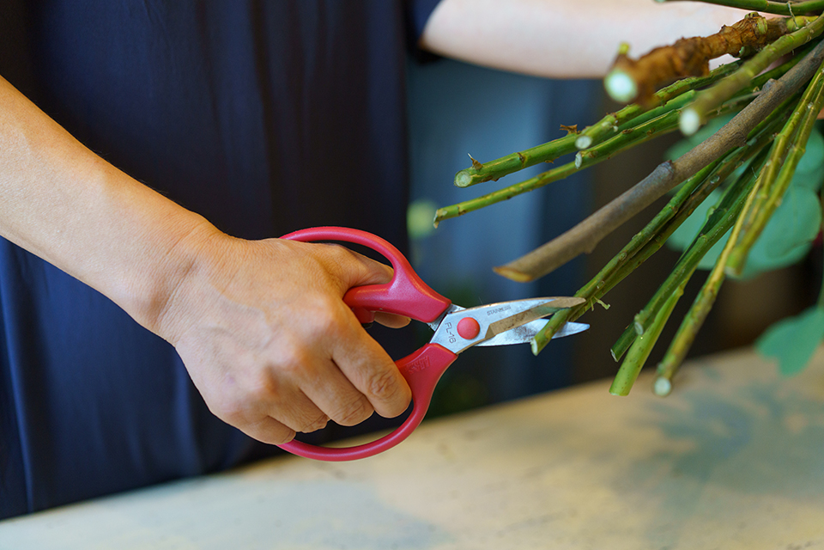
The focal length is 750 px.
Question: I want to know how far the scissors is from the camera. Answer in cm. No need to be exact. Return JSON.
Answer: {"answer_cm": 36}

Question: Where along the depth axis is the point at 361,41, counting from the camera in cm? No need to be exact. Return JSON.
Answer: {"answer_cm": 48}

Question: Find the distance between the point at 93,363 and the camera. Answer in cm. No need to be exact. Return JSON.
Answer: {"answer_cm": 43}

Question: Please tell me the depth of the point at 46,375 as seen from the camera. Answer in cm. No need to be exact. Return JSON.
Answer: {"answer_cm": 42}

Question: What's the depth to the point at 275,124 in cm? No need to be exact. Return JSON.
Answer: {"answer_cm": 46}

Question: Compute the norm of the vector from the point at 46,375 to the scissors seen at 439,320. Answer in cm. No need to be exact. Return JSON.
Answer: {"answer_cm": 23}

